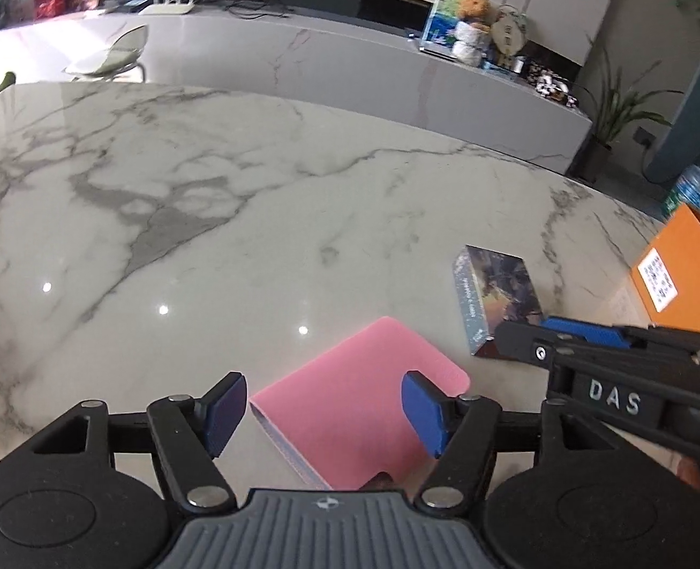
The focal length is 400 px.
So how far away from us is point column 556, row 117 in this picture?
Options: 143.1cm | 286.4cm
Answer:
143.1cm
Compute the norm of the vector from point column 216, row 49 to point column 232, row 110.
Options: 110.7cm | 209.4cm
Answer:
110.7cm
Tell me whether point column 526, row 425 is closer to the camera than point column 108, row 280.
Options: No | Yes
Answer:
Yes
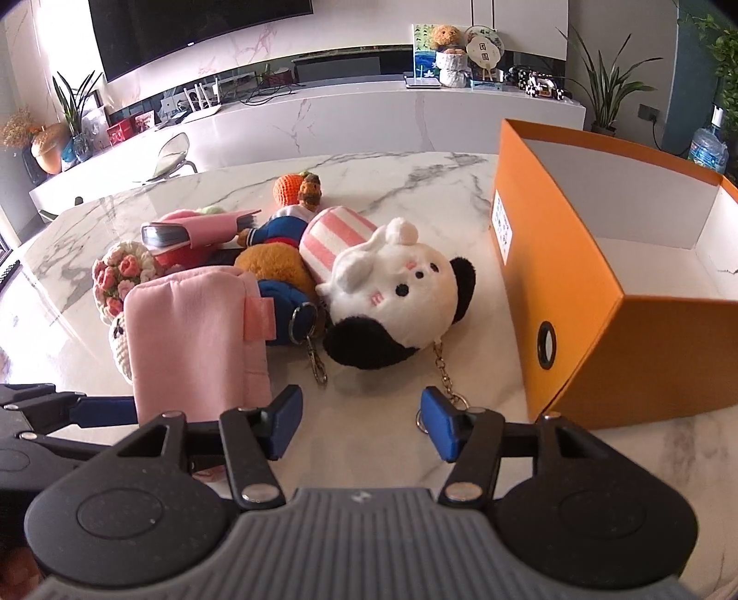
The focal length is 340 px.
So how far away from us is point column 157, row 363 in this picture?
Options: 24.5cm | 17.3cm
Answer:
17.3cm
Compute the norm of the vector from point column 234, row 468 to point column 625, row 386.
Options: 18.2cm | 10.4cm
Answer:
18.2cm
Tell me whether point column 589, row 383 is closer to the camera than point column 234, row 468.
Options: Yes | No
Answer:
No
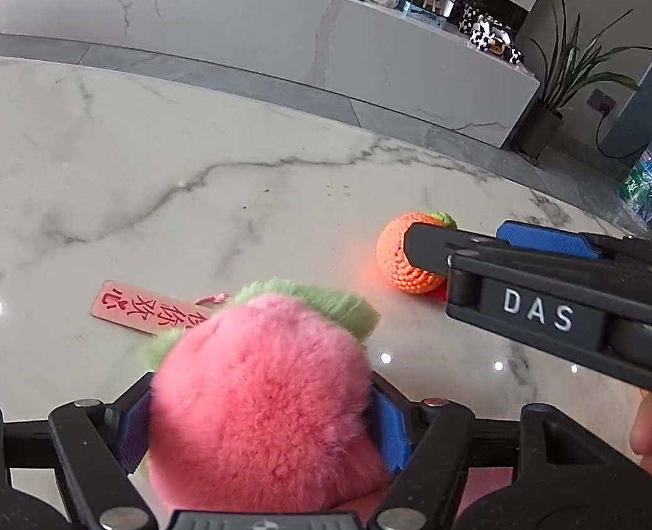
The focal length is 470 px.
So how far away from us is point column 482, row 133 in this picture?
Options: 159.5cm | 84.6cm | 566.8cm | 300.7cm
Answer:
159.5cm
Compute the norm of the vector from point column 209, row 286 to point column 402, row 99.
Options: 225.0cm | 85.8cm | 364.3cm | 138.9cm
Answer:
138.9cm
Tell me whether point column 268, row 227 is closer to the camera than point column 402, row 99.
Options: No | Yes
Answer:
Yes
